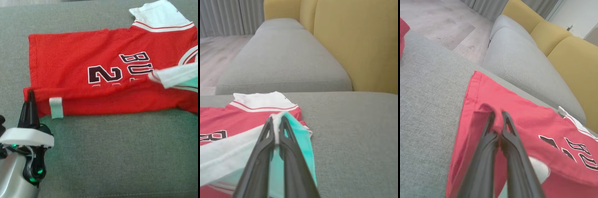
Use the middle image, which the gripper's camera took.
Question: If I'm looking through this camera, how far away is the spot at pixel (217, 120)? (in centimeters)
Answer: 24.0 cm

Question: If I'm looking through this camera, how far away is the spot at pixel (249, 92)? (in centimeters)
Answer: 49.6 cm

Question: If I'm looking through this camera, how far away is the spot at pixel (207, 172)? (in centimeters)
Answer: 10.4 cm

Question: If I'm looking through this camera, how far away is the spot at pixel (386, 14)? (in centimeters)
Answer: 43.8 cm

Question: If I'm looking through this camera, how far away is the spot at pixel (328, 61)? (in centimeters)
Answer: 63.7 cm

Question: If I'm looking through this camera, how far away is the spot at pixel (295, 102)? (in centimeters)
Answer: 33.0 cm

